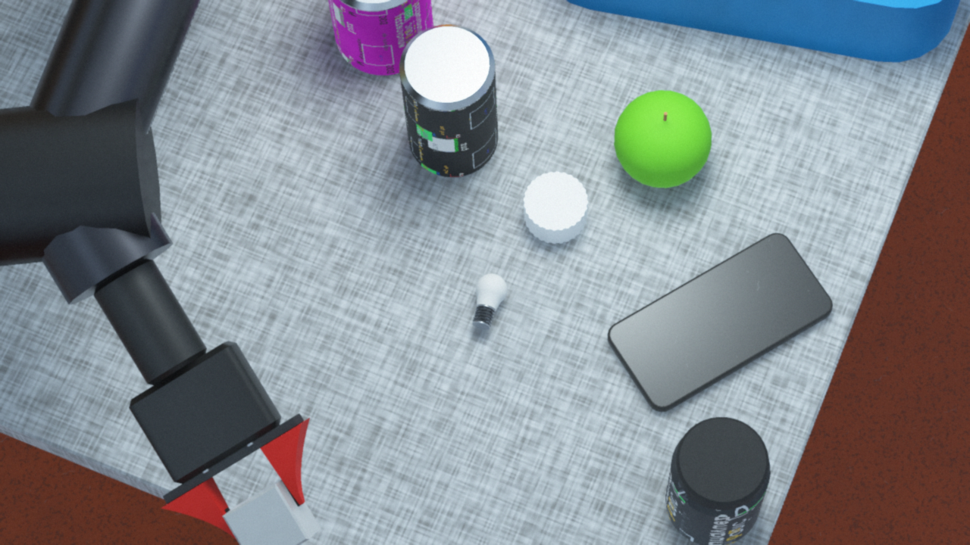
What is the true 3D distance from the can at (449, 100) to the phone at (719, 322)? Answer in a sentence. The distance is about 0.25 m.
In this image, is the can at (449, 100) over 0.94 m away from the camera? Return a boolean. True
Find the depth of the spot at (257, 437). Tell me briefly. Roughly 1.46 m from the viewpoint.
Depth to the bulb at (488, 299), please. Tell me briefly. Somewhere near 1.62 m.
If you stretched a string from the bulb at (488, 299) straight to the spot at (26, 325), how long would it be? Answer in a sentence. The distance is about 0.33 m.
From the camera, how far is the phone at (719, 322)? Tell me briefly. Looks like 1.62 m.
From this vantage point, how far off is the spot at (226, 538)? Tell me briefly. 2.54 m or so.
